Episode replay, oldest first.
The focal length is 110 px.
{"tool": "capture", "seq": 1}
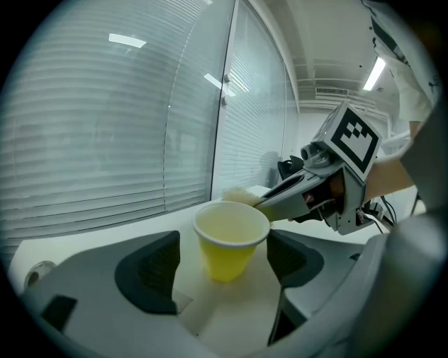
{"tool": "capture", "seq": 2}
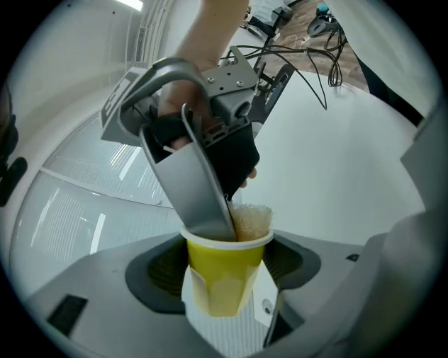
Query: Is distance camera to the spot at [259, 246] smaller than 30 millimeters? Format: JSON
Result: {"answer": false}
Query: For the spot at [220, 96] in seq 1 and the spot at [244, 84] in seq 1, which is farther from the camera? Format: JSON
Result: {"answer": "spot at [244, 84] in seq 1"}
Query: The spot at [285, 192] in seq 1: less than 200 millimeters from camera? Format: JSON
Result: {"answer": true}
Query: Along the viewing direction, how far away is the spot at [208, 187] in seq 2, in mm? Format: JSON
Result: {"answer_mm": 69}
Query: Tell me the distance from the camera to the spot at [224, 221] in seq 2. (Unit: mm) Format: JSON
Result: {"answer_mm": 77}
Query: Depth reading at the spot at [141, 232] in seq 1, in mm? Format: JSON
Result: {"answer_mm": 142}
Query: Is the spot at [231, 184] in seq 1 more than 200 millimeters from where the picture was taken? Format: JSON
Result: {"answer": true}
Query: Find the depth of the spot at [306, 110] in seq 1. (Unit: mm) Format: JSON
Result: {"answer_mm": 2232}
